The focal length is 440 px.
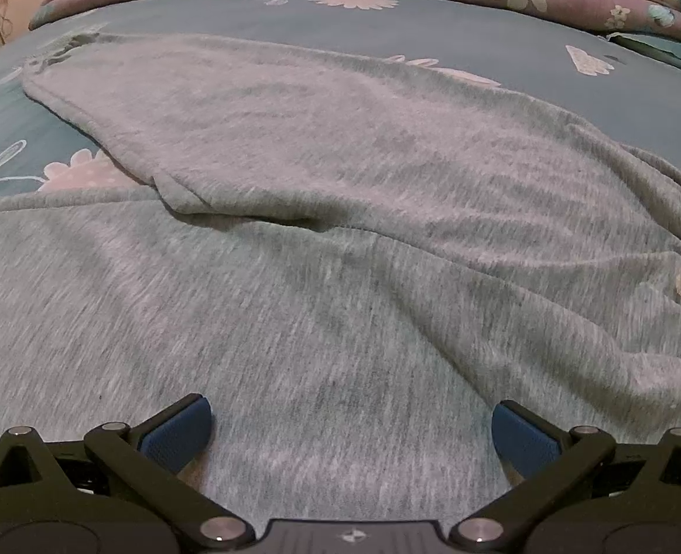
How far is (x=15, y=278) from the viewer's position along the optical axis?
17.9 centimetres

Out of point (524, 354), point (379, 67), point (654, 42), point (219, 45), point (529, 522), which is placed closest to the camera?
point (529, 522)

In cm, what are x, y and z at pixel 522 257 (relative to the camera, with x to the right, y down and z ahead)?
(7.8, -0.9, 17.7)

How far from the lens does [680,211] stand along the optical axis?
19.8 cm

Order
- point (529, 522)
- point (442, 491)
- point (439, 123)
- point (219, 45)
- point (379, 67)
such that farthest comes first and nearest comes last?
1. point (219, 45)
2. point (379, 67)
3. point (439, 123)
4. point (442, 491)
5. point (529, 522)

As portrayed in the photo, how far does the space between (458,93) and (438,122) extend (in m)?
0.063

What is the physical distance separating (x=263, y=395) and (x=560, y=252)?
5.58 inches

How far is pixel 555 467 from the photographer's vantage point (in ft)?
0.230

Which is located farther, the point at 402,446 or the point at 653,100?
the point at 653,100

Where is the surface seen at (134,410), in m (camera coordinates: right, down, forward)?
(-0.071, 0.045, 0.132)

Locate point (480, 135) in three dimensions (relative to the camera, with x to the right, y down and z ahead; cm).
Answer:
(9.1, -9.4, 26.7)

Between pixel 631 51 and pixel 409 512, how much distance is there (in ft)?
2.765

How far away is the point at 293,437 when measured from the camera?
0.422 feet

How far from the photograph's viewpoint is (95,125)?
0.961 feet

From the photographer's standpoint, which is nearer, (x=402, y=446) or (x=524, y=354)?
(x=402, y=446)

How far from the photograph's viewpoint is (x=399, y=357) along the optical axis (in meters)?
0.152

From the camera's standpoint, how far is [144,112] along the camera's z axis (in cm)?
30.8

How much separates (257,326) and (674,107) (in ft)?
1.789

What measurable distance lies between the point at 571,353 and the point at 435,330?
0.052 metres

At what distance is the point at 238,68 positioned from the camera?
370mm

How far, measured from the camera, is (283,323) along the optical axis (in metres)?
0.162

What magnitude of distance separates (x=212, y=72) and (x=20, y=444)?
38.3 cm

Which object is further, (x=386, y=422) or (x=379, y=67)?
(x=379, y=67)
